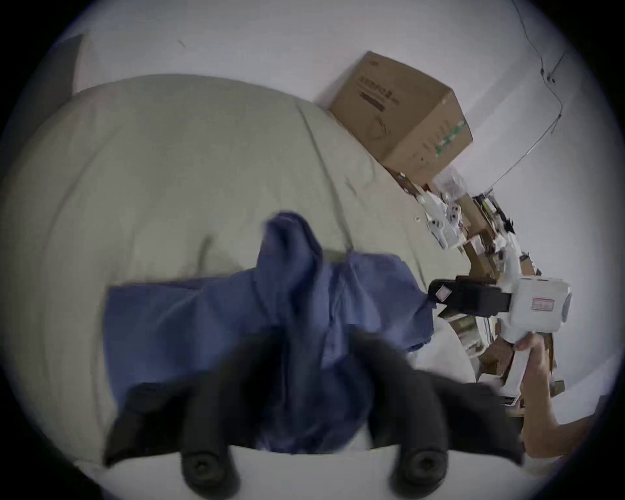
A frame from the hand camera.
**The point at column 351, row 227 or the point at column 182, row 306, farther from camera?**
The point at column 351, row 227

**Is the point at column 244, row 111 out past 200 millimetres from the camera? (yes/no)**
Yes

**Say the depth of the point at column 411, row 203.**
650 millimetres

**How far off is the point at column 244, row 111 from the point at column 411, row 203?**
668 millimetres

